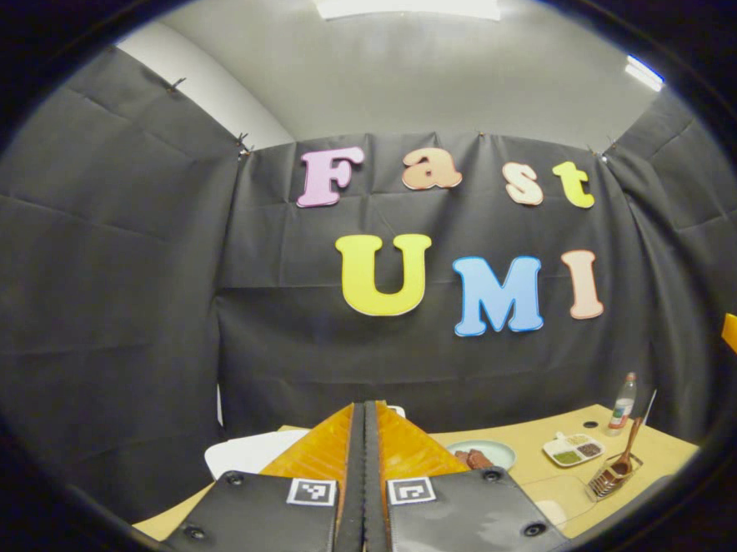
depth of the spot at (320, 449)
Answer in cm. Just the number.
9
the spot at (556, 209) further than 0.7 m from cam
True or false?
true
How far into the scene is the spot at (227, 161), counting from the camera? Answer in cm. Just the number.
112
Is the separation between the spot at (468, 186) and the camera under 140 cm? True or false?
true
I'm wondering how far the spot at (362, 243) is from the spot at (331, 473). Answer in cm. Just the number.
93
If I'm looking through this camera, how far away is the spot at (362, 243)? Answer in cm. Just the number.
98
